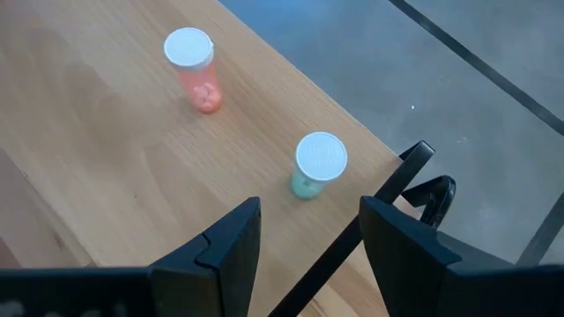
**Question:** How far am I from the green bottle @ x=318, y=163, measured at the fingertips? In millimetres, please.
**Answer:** 38 millimetres

